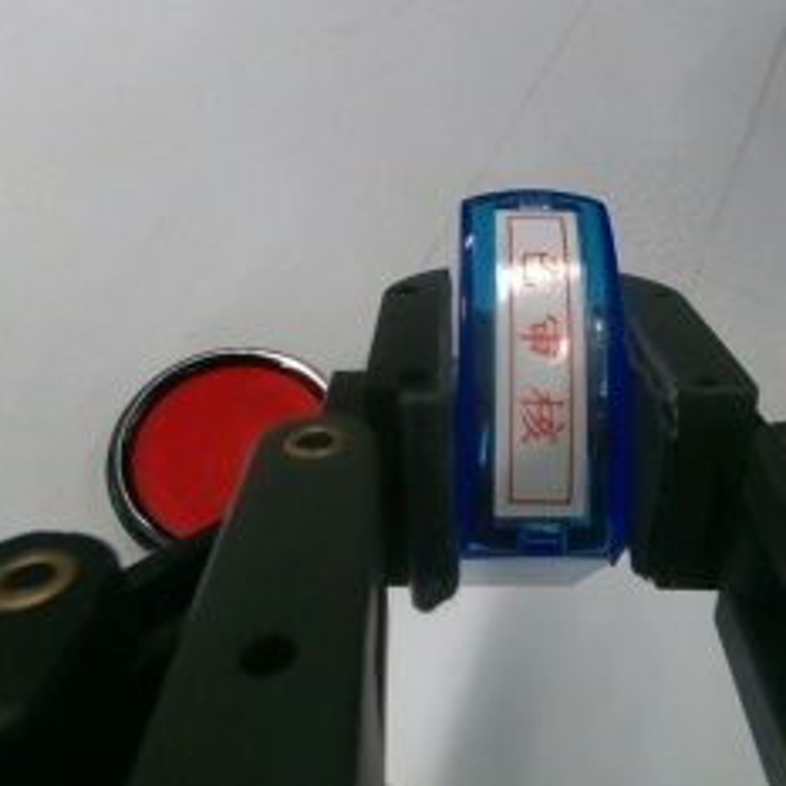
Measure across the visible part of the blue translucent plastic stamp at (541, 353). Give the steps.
Physical size ≈ 5.4 cm
Endpoints: (541, 193), (541, 578)
Size in pixels = 578 - 193 = 385 px
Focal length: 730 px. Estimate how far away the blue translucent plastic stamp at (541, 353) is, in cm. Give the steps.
Distance from the camera = focal length × physical size / size in pixels = 730 × 5.4 / 385 = 10.2 cm
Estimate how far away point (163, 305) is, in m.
0.24
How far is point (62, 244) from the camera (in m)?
0.24
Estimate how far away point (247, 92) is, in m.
0.29
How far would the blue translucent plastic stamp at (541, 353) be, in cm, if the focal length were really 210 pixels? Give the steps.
Distance from the camera = focal length × physical size / size in pixels = 210 × 5.4 / 385 = 2.9 cm
